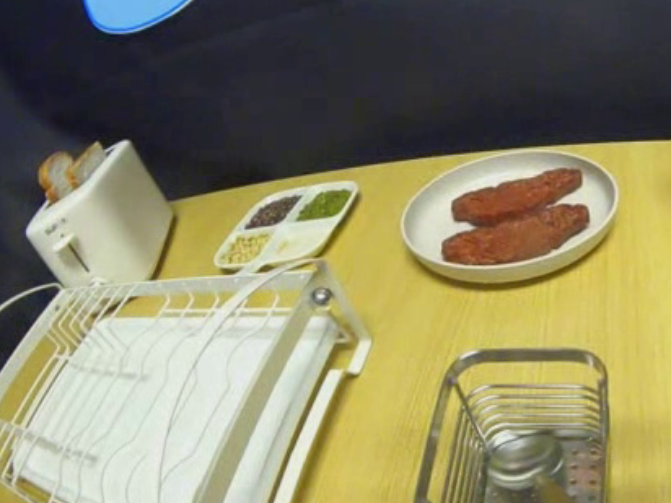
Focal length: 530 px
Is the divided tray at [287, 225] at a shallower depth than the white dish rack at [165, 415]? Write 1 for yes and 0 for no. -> 0
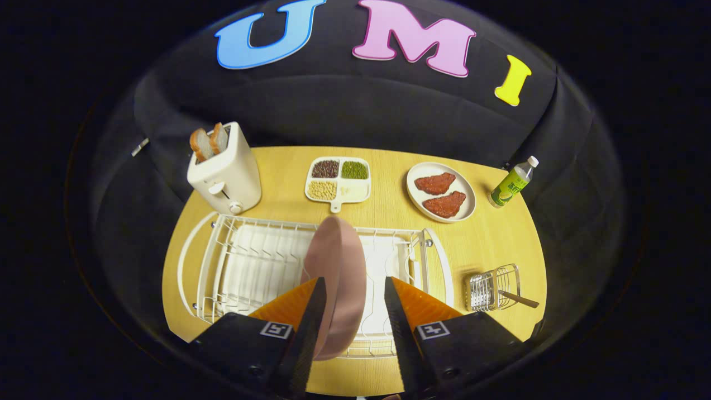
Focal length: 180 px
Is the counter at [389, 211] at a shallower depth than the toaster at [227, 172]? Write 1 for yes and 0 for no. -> 0
